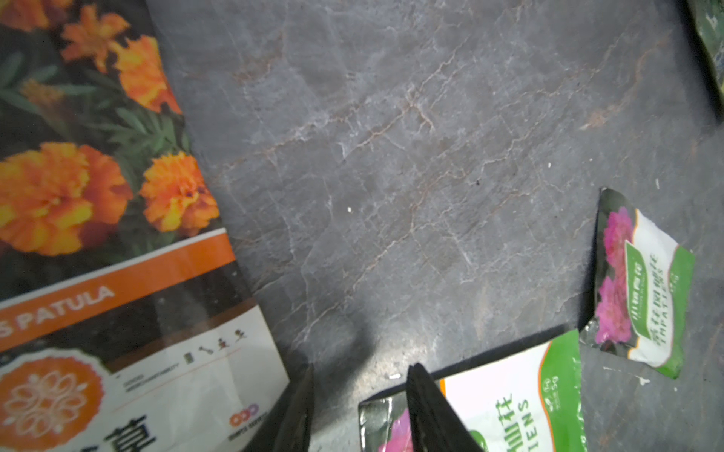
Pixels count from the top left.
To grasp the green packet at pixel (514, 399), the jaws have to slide right.
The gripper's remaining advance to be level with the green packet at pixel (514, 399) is 22mm.
